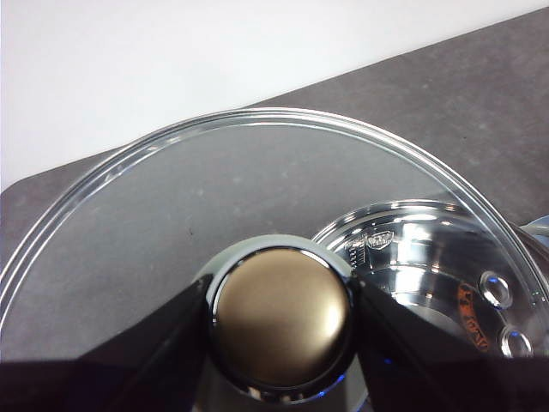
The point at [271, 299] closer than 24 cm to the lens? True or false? true
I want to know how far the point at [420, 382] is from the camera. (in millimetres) 77 mm
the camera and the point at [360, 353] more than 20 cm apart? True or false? false
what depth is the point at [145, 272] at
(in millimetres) 569 mm
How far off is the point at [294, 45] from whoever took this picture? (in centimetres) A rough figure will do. 76 cm
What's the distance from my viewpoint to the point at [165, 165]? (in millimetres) 733 mm
